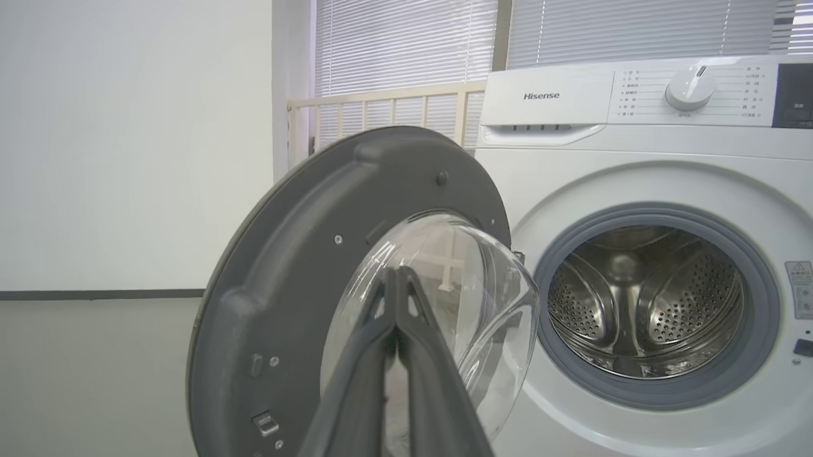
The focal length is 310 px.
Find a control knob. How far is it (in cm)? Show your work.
Position in the image: (691, 89)
Edge pixels: (682, 69), (698, 108)
Size in the image = √((698 - 682)² + (108 - 69)²) = 42 px
Real size ≈ 5.9 cm
Distance = focal length · real size / size in the image = 310 · 5.9 / 42 = 43.5 cm
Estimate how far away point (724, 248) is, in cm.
41.7
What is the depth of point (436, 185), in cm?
33.9
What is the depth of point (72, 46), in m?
1.038
